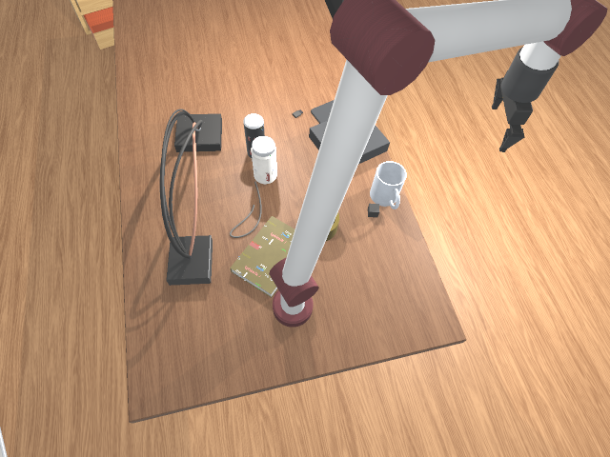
[request] Find the depth of the mug near (384, 190).
[reply] 43.0 inches.
[request] What's the distance to the jar near (264, 159) from the camera position?
[reply] 42.2 inches.
[request] Give me the direct distance from the can near (253, 129) to the jar near (264, 159).
[reply] 3.6 inches.
[request] how far away is pixel (557, 311) from the book near (264, 255)
[reply] 52.3 inches.
